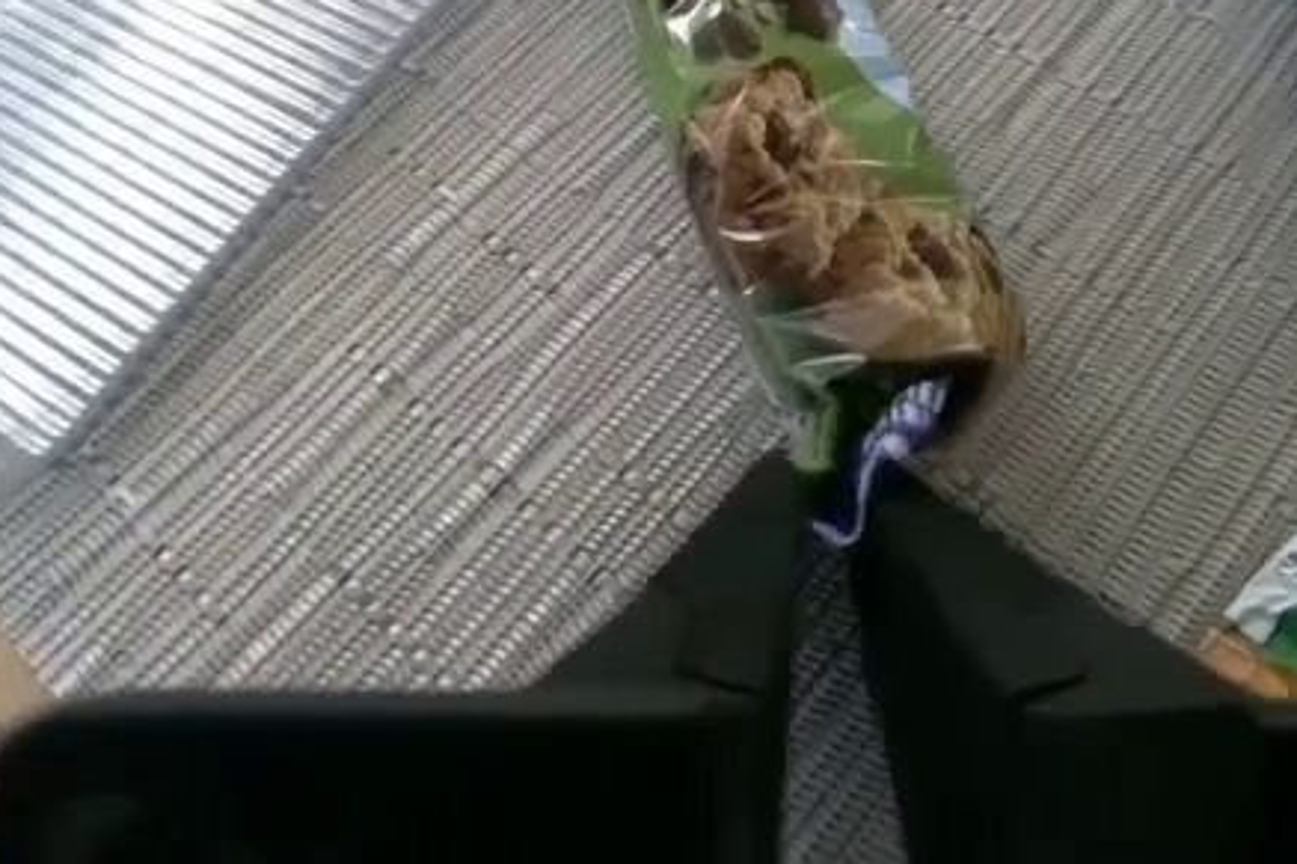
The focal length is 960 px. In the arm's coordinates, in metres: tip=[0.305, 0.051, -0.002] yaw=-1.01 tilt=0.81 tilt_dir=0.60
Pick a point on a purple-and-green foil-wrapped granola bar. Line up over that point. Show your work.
Purple-and-green foil-wrapped granola bar: at (802, 149)
Spot straight below the gripper: (837, 507)
Offset right in the image ≈ -0.004 m
Offset up in the image ≈ 0.032 m
Image right, in the arm's axes = (cos(yaw), sin(yaw)) = (cos(-1.01), sin(-1.01)) = (0.532, -0.847)
Image up, in the arm's axes = (-sin(yaw), cos(yaw)) = (0.847, 0.532)
Move = offset right × image right + offset up × image up = -0.004 × (0.532, -0.847) + 0.032 × (0.847, 0.532) = (0.025, 0.020) m
New position = tip + move = (0.305, 0.051) + (0.025, 0.020) = (0.330, 0.071) m
Distance to move = √(0.025² + 0.020²) = 0.032 m
Lined up already (within 0.02 m)? 0.032 ≥ 0.02, so no
